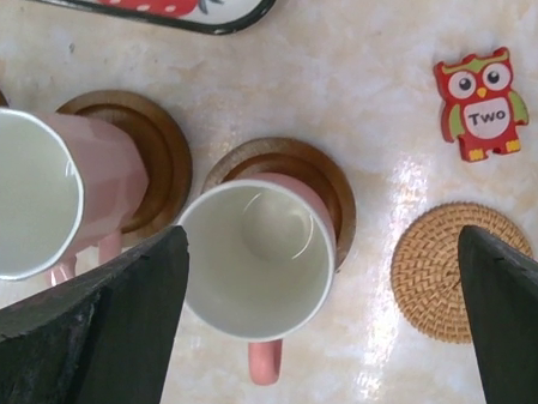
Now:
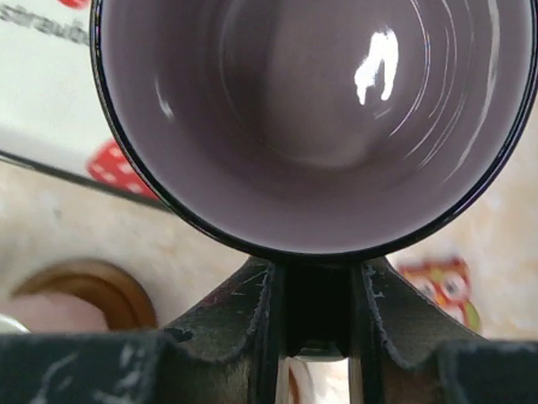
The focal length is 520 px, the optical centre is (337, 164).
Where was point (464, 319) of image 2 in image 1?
[509, 110]
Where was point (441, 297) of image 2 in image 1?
[483, 89]
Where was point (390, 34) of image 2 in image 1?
out of view
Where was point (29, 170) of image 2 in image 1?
[35, 6]
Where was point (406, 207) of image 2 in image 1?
moved
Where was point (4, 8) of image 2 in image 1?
out of view
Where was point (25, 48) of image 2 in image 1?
out of view
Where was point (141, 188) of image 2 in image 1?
[151, 8]
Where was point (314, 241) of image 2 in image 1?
moved
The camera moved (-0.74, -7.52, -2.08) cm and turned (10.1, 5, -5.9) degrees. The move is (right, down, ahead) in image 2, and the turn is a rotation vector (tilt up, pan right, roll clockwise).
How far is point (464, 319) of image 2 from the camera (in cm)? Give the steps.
Same point in image 1: (509, 110)
Lens distortion: small
With the camera's turn undone = (509, 110) rotated by (-10.1, -5, 5.9) degrees = (460, 217)
Disparity in y = 217 - 319 = -102 px
Pixels from centre = 217 - 164 = 53 px
Depth = (focal length * move down - pixels from centre * move ahead) / disparity = (520 * (-7.52) - 53 * (-2.08)) / (-102) = (-3910.4 - (-110.24)) / (-102) = -3800.16 / (-102) = 37.3 cm
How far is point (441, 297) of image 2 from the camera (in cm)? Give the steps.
Same point in image 1: (483, 89)
Lens distortion: small
With the camera's turn undone = (483, 89) rotated by (-10.1, -5, 5.9) degrees = (436, 194)
Disparity in y = 194 - 297 = -103 px
Pixels from centre = 194 - 164 = 30 px
Depth = (focal length * move down - pixels from centre * move ahead) / disparity = (520 * (-7.52) - 30 * (-2.08)) / (-103) = (-3910.4 - (-62.4)) / (-103) = -3848 / (-103) = 37.4 cm
